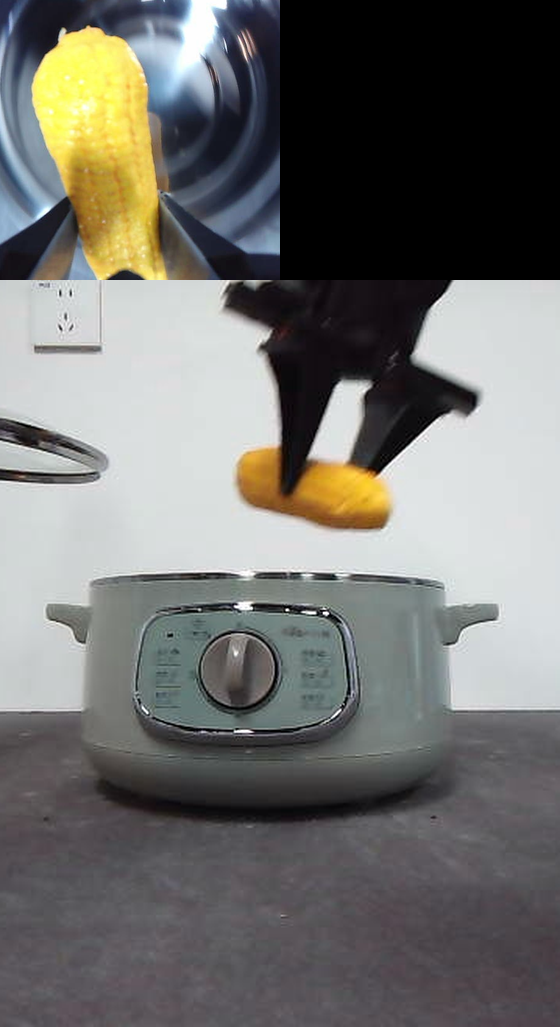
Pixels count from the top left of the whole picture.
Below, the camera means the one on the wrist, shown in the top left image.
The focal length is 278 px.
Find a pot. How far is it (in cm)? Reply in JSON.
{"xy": [216, 121], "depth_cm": 26.7}
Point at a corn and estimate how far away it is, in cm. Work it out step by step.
Location: (101, 183)
Endpoints: (57, 168), (152, 157)
Size in the image = sqrt((152 - 57)^2 + (168 - 157)^2) = 96 px
Actual size ≈ 3.8 cm
Depth = focal length * actual size / size in the image = 278 * 3.8 / 96 = 11.0 cm
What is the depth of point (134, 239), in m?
0.094
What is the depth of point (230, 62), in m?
0.258
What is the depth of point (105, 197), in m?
0.108
